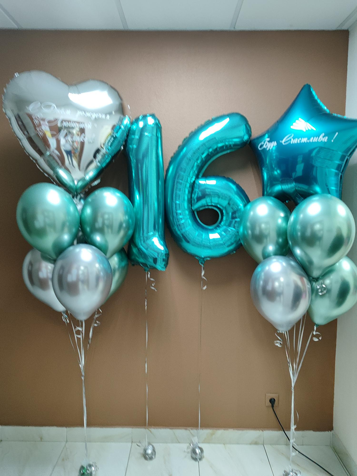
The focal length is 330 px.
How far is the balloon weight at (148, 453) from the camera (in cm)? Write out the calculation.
Endpoints: (149, 443), (149, 460)
Real size ≈ 9.7 cm
Size in pixels = 460 − 443 = 17 px
Distance from the camera = focal length × real size / size in pixels = 330 × 9.7 / 17 = 188.3 cm
